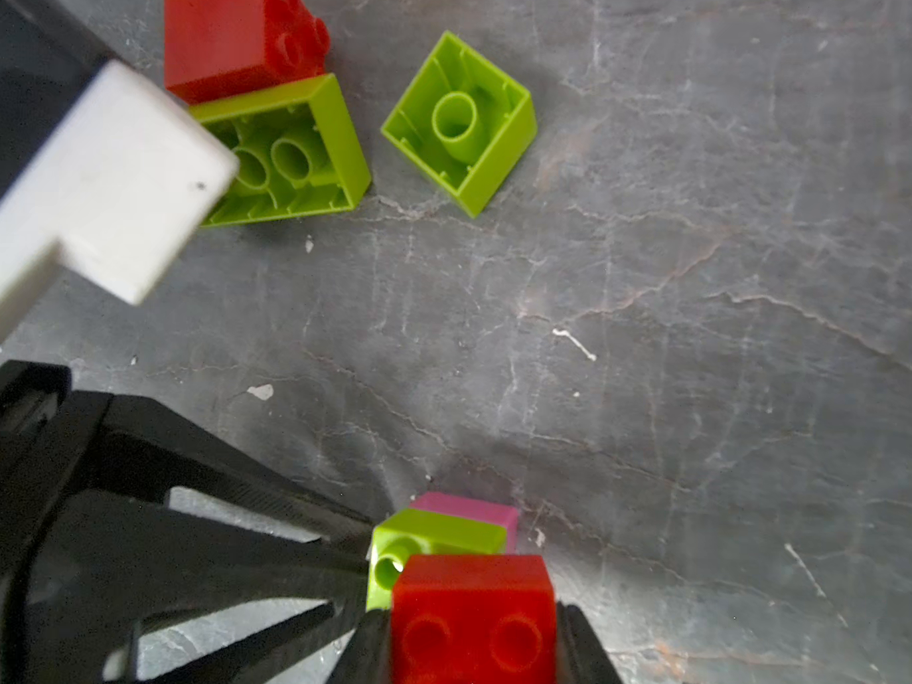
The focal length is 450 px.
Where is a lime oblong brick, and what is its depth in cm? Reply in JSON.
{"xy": [415, 531], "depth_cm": 11.3}
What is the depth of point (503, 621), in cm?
8.2
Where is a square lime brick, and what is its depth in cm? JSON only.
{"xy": [459, 124], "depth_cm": 13.3}
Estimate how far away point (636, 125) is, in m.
0.134
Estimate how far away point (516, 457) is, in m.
0.143
